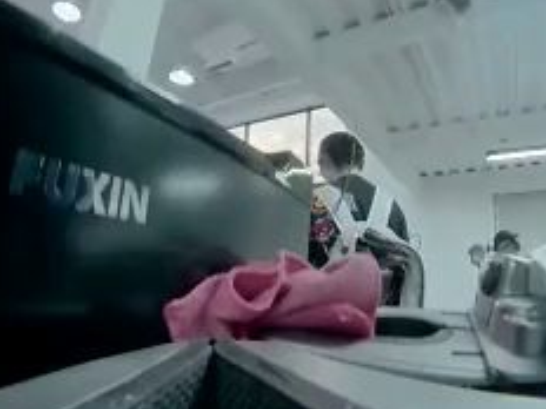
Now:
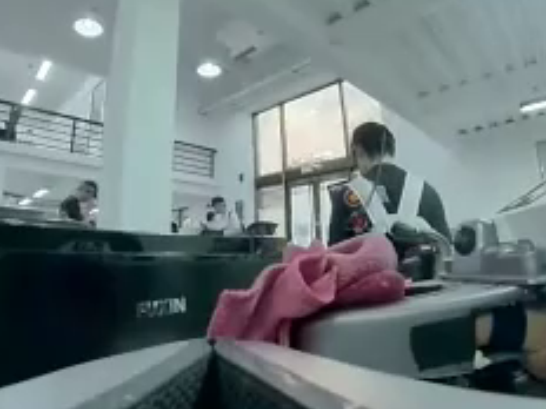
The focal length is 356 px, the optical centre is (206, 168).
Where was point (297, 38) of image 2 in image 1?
[281, 48]
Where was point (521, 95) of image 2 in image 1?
[489, 144]
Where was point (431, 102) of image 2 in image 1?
[400, 138]
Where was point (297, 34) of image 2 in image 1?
[283, 42]
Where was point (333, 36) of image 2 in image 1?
[317, 52]
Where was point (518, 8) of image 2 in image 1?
[503, 54]
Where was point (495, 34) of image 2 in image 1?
[475, 78]
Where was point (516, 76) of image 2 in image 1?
[487, 124]
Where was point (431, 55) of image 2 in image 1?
[409, 90]
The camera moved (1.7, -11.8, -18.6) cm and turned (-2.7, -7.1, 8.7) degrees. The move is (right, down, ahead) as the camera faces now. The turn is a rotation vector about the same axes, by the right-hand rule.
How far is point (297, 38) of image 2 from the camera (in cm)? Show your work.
In image 1: (281, 48)
Lens distortion: too large to triangulate
Estimated depth ~ 247.4 cm
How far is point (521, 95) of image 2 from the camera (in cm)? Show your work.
In image 1: (489, 144)
Lens distortion: too large to triangulate
Estimated depth ~ 295.2 cm
